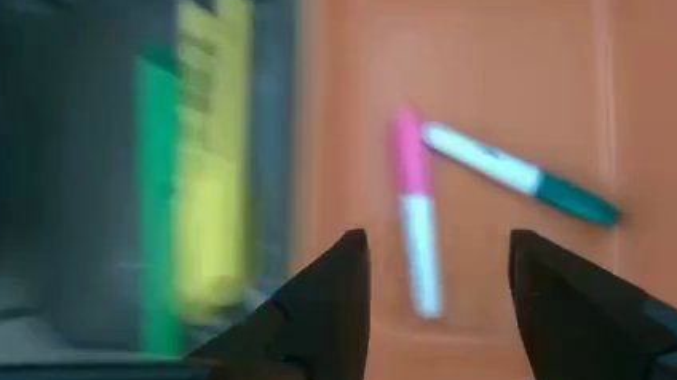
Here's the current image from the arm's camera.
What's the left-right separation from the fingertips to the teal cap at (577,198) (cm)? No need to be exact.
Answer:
About 7 centimeters to the right, I think.
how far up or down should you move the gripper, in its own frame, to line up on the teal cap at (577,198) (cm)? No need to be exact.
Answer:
Go 3 centimeters down.
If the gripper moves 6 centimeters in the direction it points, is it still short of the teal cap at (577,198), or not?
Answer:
yep
